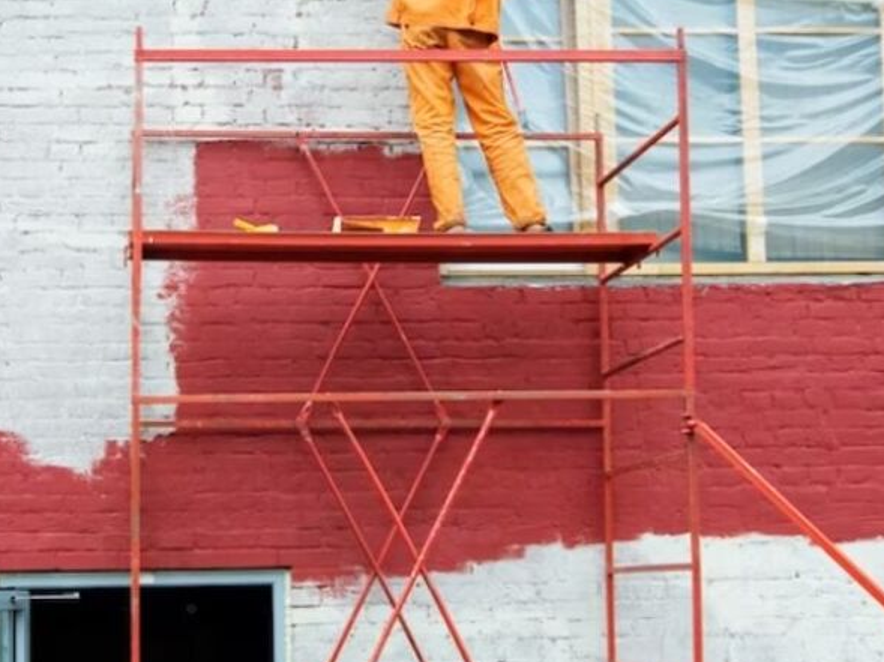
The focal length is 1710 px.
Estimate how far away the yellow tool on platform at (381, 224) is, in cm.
663.7
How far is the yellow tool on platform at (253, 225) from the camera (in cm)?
666.4
